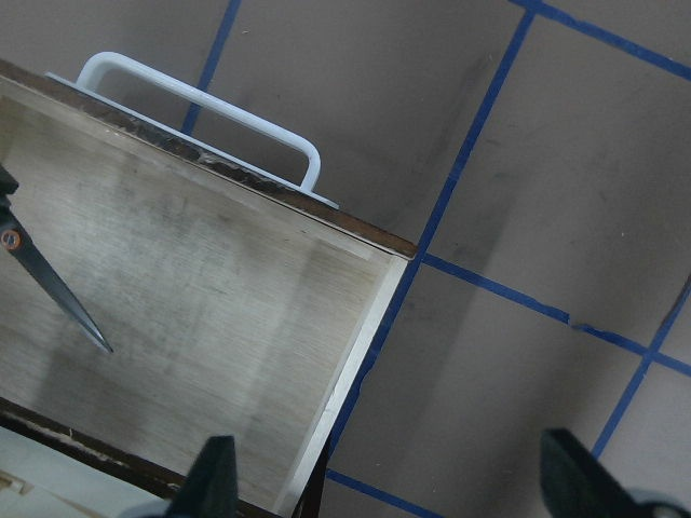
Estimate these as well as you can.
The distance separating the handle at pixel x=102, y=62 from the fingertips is 11.6 inches.
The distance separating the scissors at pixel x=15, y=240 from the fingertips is 8.6 inches.
